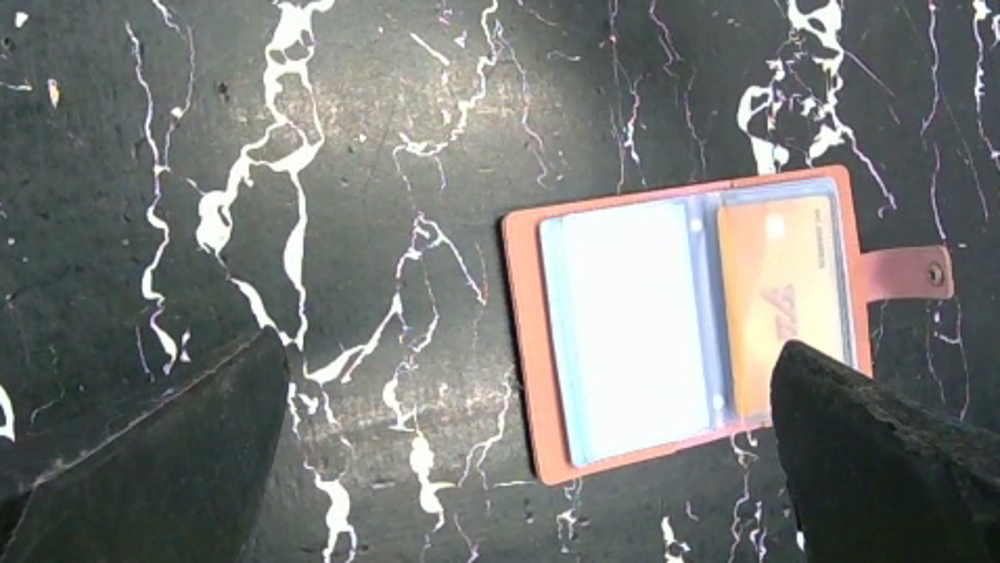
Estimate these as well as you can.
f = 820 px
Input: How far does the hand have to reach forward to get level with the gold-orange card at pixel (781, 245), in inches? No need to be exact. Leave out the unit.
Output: 5
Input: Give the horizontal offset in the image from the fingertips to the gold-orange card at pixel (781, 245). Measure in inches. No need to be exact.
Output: right: 4
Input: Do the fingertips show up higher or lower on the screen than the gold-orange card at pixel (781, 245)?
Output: lower
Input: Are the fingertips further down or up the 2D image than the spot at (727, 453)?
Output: up
